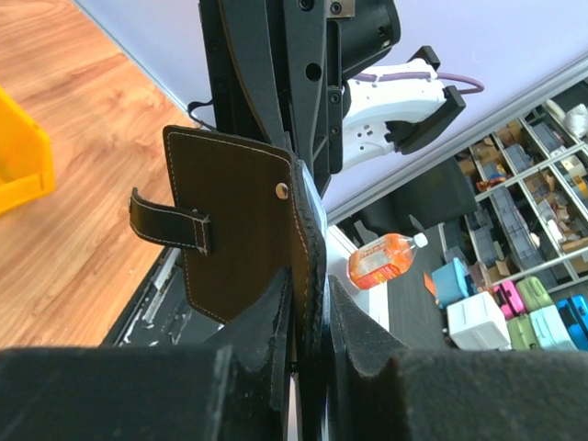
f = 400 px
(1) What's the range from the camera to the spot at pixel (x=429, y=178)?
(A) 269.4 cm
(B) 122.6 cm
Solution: (A) 269.4 cm
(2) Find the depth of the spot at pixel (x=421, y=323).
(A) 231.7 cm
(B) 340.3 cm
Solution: (B) 340.3 cm
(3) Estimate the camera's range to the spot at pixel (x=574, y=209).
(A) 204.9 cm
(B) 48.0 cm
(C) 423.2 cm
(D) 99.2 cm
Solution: (C) 423.2 cm
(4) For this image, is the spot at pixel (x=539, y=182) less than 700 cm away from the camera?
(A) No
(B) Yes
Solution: (B) Yes
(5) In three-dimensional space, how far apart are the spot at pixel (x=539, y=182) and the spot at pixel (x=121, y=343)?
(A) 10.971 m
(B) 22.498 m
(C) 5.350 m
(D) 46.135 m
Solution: (C) 5.350 m
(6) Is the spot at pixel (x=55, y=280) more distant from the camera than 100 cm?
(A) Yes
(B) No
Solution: (B) No
